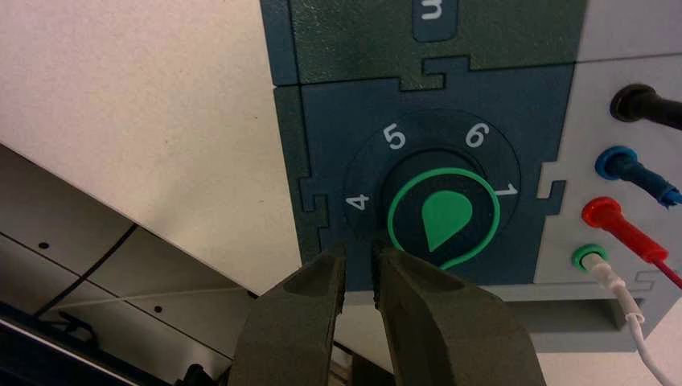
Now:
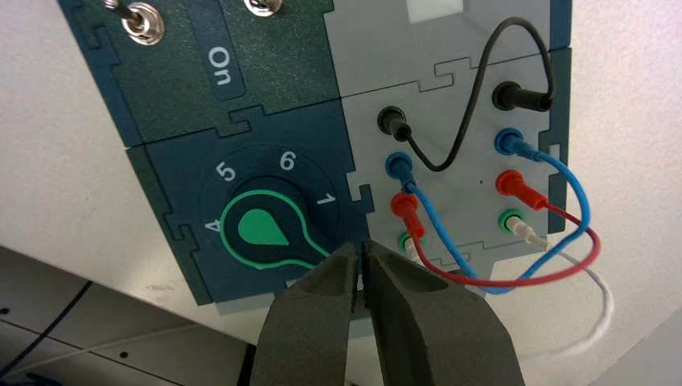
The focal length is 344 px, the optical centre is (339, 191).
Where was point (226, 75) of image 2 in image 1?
[436, 8]
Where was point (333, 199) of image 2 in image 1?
[514, 191]
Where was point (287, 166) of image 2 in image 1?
[473, 142]
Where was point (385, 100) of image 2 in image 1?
[635, 75]
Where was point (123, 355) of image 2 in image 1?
[157, 309]
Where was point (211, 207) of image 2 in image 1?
[362, 178]
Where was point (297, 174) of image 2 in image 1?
[483, 154]
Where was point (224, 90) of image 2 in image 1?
[427, 28]
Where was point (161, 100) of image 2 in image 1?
[339, 29]
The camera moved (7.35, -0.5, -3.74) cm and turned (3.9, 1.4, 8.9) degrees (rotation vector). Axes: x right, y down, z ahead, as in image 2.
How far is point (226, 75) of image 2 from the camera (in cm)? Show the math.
In image 1: (436, 8)
Lens distortion: small
With the camera's turn undone = (436, 8) rotated by (-3.9, -1.4, -8.9) degrees = (397, 26)
Disparity in x = 397 - 226 = 171 px
Pixels from centre = 397 - 339 = 58 px
Depth = (focal length * move right - pixels from centre * move ahead) / disparity = (344 * 7.35 - 58 * (-3.74)) / 171 = (2528.4 - (-216.92)) / 171 = 2745.32 / 171 = 16.1 cm
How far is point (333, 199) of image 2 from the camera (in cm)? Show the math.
In image 1: (514, 191)
Lens distortion: small
With the camera's turn undone = (514, 191) rotated by (-3.9, -1.4, -8.9) degrees = (503, 188)
Disparity in x = 503 - 333 = 170 px
Pixels from centre = 503 - 339 = 164 px
Depth = (focal length * move right - pixels from centre * move ahead) / disparity = (344 * 7.35 - 164 * (-3.74)) / 170 = (2528.4 - (-613.36)) / 170 = 3141.76 / 170 = 18.5 cm
